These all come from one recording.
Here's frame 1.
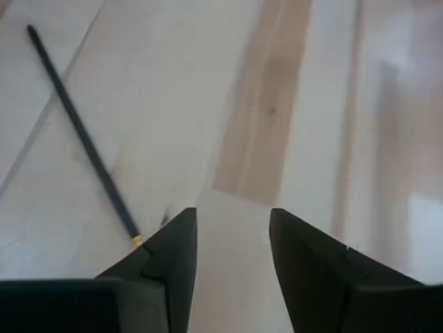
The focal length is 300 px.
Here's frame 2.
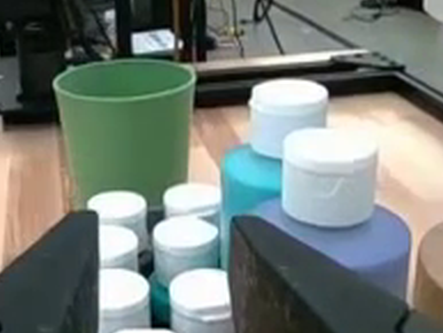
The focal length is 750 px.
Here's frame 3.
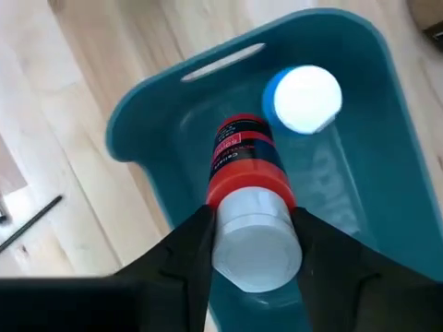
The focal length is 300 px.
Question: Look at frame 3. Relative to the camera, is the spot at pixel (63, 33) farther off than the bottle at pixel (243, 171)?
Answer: Yes.

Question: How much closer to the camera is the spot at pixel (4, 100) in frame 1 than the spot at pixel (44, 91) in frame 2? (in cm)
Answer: 58.8 centimetres.

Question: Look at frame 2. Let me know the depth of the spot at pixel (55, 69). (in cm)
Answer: Approximately 73.3 centimetres.

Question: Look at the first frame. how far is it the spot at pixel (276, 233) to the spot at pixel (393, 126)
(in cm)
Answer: Approximately 16.0 centimetres.

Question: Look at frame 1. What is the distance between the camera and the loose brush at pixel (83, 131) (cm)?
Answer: Approximately 15.2 centimetres.

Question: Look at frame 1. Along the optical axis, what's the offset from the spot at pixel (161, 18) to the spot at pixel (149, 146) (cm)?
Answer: Approximately -3.1 centimetres.

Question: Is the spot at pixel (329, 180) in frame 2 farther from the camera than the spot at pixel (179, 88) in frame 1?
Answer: Yes.

